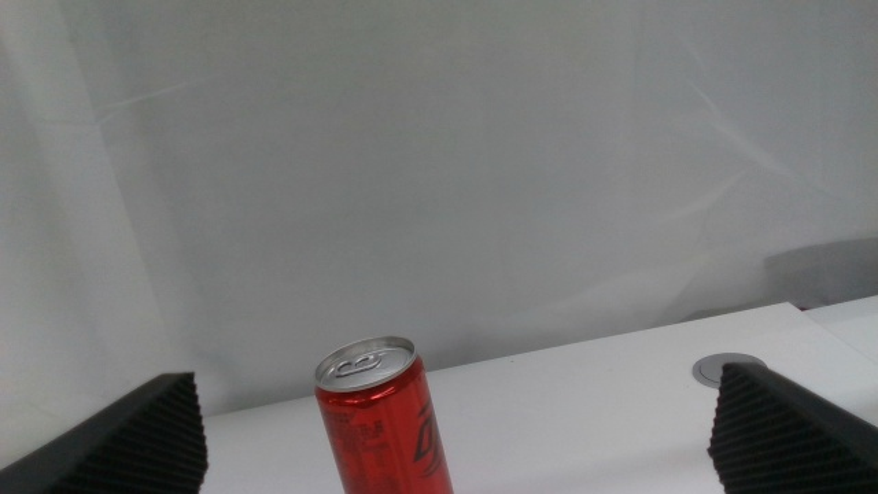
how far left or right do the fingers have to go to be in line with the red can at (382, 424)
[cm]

3.3 centimetres left

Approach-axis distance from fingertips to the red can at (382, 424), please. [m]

0.148 metres

